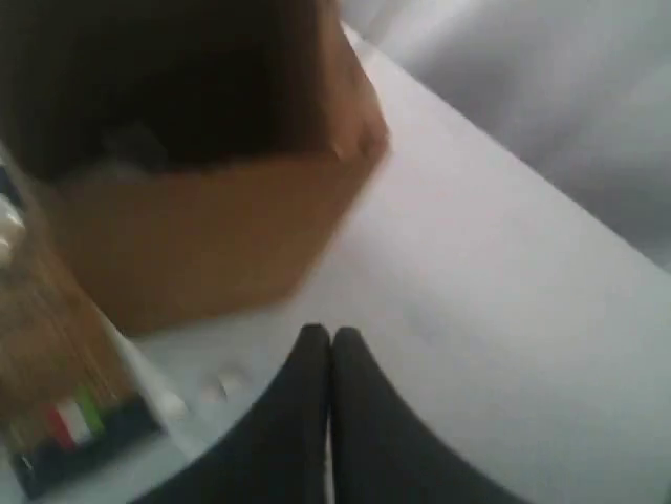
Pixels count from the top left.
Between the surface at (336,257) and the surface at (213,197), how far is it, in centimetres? 27.4cm.
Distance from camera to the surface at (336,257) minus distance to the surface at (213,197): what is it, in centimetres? 26.3cm.
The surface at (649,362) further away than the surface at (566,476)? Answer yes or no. Yes.
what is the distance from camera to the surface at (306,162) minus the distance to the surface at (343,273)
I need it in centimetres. -25.9cm.
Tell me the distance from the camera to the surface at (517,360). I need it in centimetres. 52.2cm.
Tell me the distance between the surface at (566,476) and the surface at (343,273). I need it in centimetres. 27.8cm.
